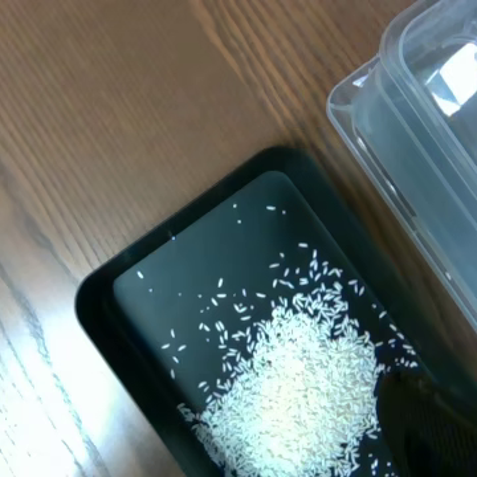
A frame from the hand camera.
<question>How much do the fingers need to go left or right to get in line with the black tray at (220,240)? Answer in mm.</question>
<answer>Something like 30 mm to the right.</answer>
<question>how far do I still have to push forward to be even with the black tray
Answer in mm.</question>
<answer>Something like 218 mm.</answer>
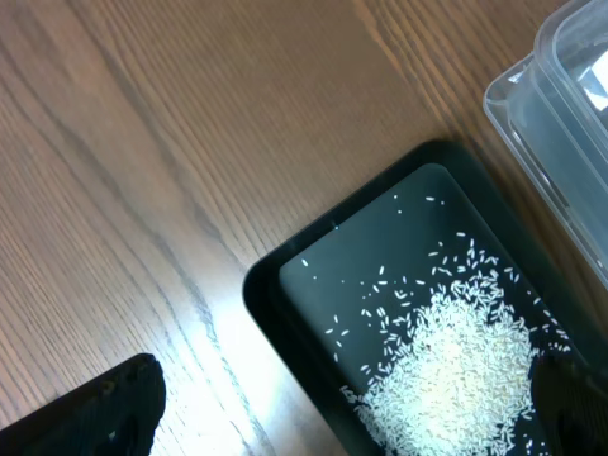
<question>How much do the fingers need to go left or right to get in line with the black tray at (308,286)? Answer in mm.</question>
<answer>Something like 27 mm to the left.</answer>
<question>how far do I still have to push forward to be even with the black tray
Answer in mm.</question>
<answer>Something like 200 mm.</answer>
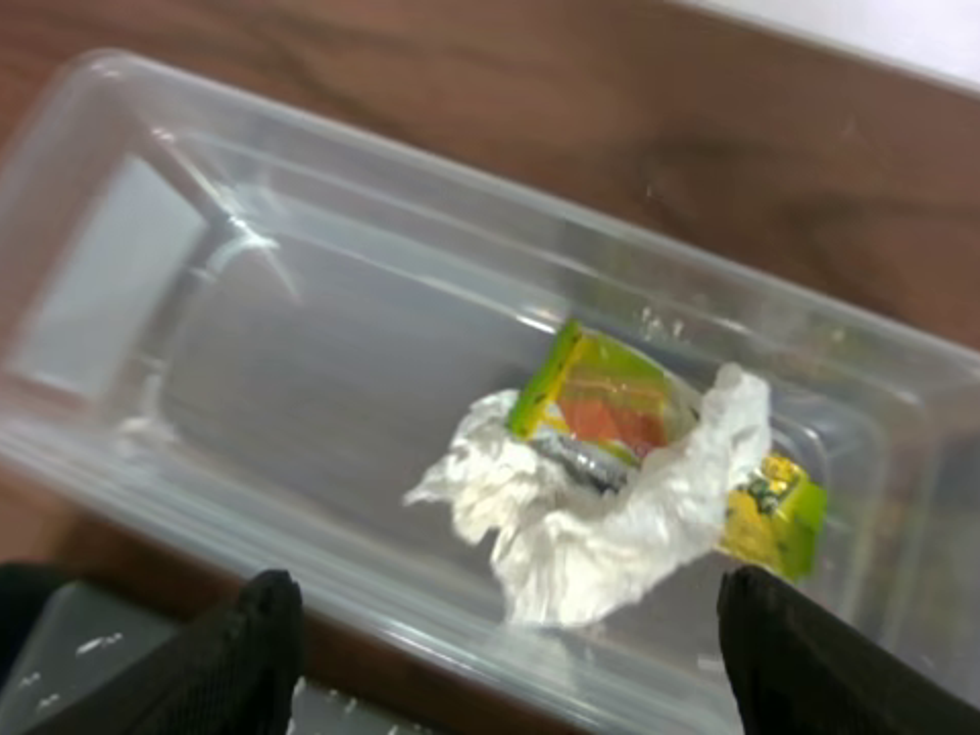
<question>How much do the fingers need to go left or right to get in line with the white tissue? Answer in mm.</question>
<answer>Something like 31 mm to the right.</answer>
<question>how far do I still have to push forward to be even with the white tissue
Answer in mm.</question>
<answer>Something like 117 mm.</answer>
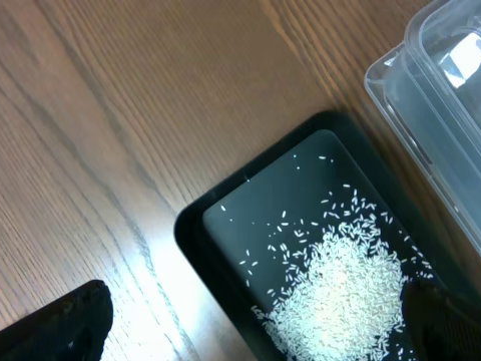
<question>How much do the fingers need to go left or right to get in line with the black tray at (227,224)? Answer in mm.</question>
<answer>Something like 25 mm to the left.</answer>
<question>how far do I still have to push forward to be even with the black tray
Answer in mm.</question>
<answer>Something like 202 mm.</answer>
